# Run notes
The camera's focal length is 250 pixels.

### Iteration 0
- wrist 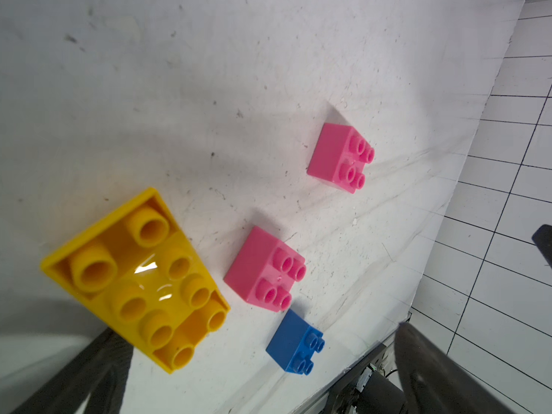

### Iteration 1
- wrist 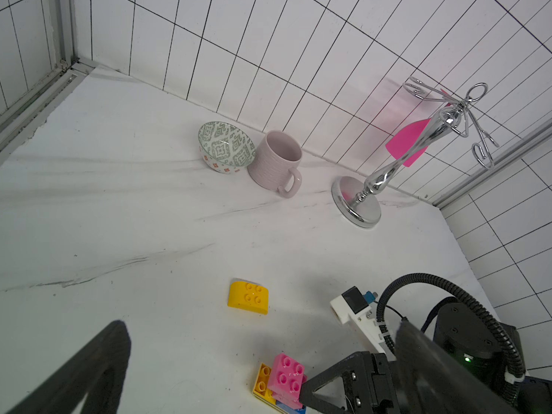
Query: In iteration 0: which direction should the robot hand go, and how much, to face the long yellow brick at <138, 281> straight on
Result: Approximately 1.5 in left and 1.3 in up.
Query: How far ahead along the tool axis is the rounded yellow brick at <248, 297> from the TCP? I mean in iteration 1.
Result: Around 7.8 in to go.
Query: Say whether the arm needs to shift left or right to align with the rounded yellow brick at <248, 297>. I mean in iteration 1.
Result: The rounded yellow brick at <248, 297>? left.
